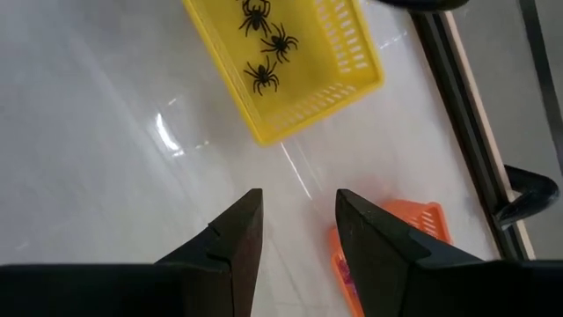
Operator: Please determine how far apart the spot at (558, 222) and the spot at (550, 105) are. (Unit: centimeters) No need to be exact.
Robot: It's about 61 centimeters.
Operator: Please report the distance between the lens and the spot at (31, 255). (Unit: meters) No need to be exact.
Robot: Depth: 0.26 meters.
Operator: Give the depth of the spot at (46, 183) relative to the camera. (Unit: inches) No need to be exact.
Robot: It's about 10 inches away.
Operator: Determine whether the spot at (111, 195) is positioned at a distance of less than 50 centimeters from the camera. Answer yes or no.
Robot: Yes
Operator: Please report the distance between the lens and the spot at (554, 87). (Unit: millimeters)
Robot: It's 1328 millimeters away.
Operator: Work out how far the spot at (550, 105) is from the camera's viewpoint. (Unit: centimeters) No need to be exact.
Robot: The camera is 134 centimeters from the spot at (550, 105).
